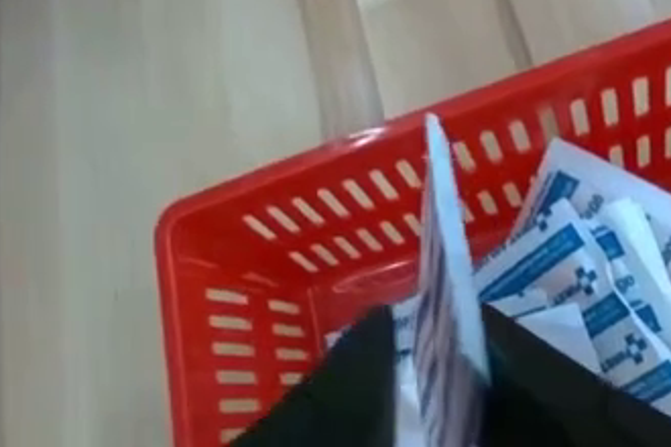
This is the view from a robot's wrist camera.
**Question:** Which side of the fingers is the striped white-and-blue packet at pixel 550,261 on, and how far over?
**Answer:** Right by 2.8 centimeters.

**Question:** How far should the end effector advance along its axis to be level with the striped white-and-blue packet at pixel 550,261?
**Answer:** Roughly 4.1 centimeters.

